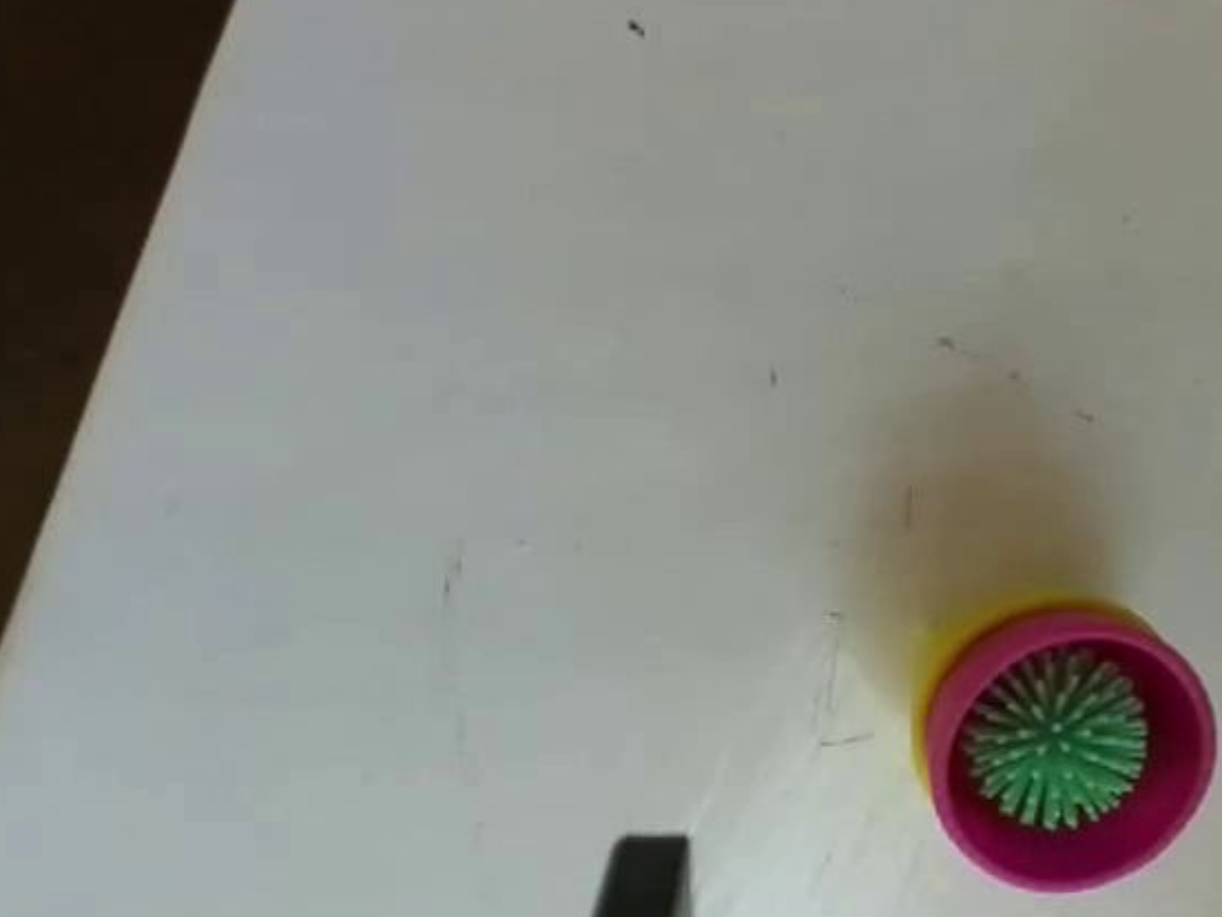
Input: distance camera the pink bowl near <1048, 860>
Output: Approximately 340 millimeters.
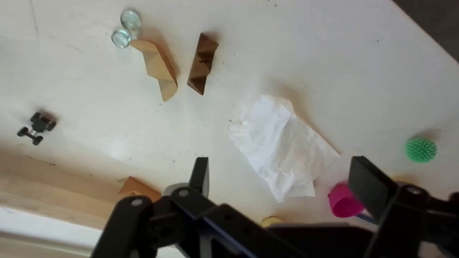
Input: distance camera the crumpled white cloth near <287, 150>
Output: Approximately 368 millimeters.
